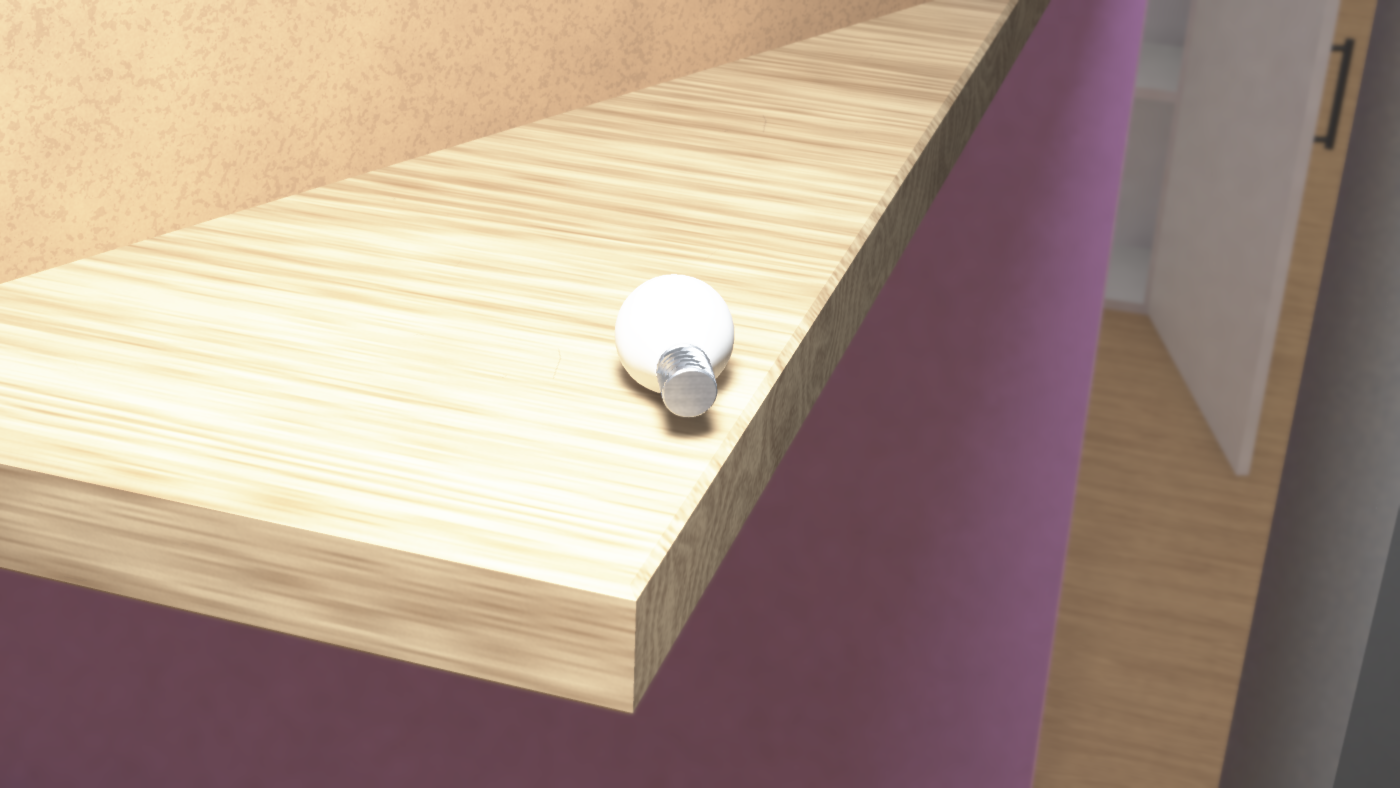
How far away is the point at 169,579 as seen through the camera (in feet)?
1.352

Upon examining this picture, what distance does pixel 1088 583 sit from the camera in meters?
2.116

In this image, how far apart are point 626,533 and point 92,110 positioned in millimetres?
185

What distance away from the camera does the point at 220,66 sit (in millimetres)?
505

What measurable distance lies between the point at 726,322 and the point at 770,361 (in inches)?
1.14

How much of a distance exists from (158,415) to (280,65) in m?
0.127

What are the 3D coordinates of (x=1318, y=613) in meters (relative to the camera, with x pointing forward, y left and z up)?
(0.467, -0.143, -0.051)

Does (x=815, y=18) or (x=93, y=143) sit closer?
(x=93, y=143)

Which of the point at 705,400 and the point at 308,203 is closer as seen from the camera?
the point at 705,400

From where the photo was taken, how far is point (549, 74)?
0.589 metres

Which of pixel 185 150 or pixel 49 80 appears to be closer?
pixel 49 80

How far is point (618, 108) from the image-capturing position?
605 millimetres

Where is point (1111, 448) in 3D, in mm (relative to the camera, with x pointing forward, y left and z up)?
(2375, -484, -64)

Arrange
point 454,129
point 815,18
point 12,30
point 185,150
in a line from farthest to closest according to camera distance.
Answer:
1. point 815,18
2. point 454,129
3. point 185,150
4. point 12,30

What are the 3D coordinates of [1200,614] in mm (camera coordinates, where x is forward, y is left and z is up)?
(2073, -514, -227)

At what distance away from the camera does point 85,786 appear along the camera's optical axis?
5.658 ft

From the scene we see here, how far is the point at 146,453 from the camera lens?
0.414 m

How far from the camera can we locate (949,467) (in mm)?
1325

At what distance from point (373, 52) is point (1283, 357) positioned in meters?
2.231

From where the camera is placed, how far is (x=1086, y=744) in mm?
1875

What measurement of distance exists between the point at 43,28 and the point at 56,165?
0.110ft

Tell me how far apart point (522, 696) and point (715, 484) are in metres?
1.135

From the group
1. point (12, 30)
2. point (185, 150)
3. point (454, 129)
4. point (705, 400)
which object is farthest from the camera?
point (454, 129)
